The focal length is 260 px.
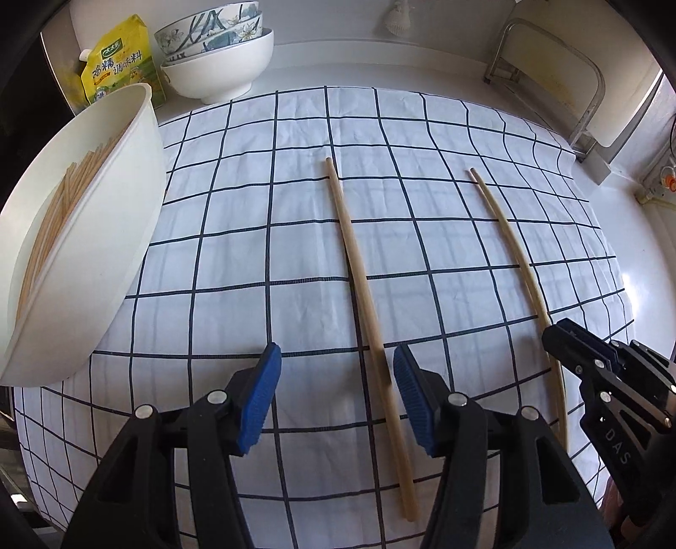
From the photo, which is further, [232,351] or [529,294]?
[529,294]

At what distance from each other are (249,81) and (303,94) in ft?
0.279

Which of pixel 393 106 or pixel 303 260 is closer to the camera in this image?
pixel 303 260

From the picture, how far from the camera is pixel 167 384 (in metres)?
0.116

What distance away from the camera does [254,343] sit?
12.8 centimetres

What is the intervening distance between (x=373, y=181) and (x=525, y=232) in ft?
0.430

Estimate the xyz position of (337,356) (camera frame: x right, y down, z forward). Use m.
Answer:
(0.000, 0.037, 0.127)

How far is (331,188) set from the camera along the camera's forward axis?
170 millimetres

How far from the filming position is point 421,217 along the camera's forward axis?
16.5 cm

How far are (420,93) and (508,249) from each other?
177 millimetres

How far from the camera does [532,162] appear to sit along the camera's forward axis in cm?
20.9

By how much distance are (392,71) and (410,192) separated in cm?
27.4

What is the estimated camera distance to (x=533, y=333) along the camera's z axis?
0.135m

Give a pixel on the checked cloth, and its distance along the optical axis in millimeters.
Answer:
(262, 253), 148 millimeters

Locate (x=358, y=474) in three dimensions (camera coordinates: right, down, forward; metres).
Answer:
(0.011, 0.096, 0.104)

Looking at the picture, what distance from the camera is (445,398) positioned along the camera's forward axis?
0.076 m

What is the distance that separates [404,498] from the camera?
0.317 feet

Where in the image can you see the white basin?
[105, 236]

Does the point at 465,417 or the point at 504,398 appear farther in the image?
the point at 504,398
